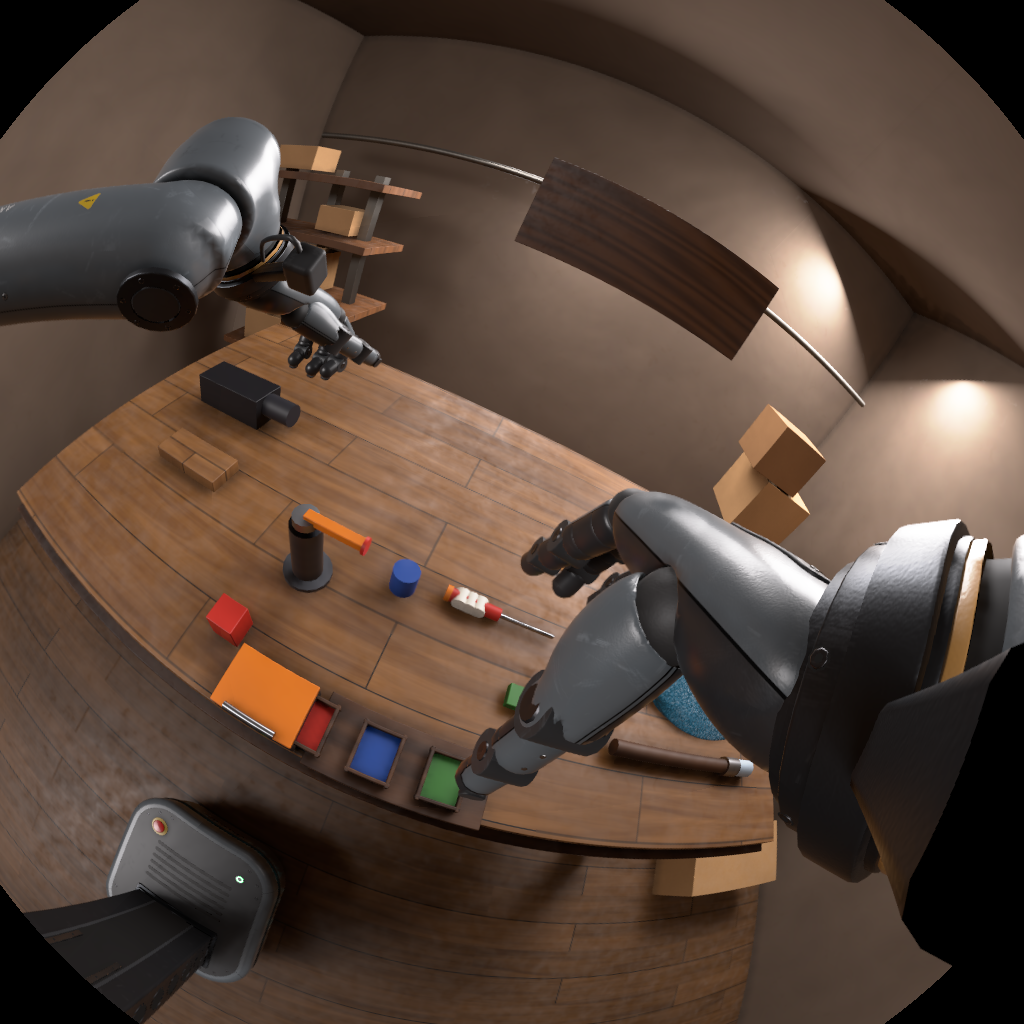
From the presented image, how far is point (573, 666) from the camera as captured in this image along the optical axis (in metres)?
0.087

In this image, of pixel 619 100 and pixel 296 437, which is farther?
pixel 619 100

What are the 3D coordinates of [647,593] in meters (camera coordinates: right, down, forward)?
(0.031, 0.019, 0.082)

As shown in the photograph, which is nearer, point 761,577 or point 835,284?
point 761,577

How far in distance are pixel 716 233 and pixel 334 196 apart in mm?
1961

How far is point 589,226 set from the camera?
1.014 metres

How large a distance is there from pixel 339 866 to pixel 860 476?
9.829 feet

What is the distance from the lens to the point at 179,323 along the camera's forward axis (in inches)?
4.53

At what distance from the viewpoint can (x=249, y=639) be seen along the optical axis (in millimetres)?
462

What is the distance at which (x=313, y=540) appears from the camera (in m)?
0.502

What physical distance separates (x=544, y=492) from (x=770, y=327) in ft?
6.214

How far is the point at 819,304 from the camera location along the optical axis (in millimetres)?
1495

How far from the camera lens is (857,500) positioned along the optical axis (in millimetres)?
1568

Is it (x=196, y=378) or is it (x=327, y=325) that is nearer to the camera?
(x=327, y=325)

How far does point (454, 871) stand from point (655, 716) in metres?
0.864

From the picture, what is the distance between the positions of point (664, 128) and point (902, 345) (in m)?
1.947

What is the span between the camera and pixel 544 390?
231.4 centimetres

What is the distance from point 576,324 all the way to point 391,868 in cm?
260.1

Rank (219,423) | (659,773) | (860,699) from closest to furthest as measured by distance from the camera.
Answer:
1. (860,699)
2. (659,773)
3. (219,423)

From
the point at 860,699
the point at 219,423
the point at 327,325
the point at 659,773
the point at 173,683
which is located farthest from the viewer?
the point at 219,423

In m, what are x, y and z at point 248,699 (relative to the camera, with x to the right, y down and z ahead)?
(-0.347, 0.247, 0.377)

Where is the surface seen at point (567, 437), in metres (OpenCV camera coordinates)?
(0.369, -0.495, 2.487)

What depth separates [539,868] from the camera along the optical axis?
0.882 metres
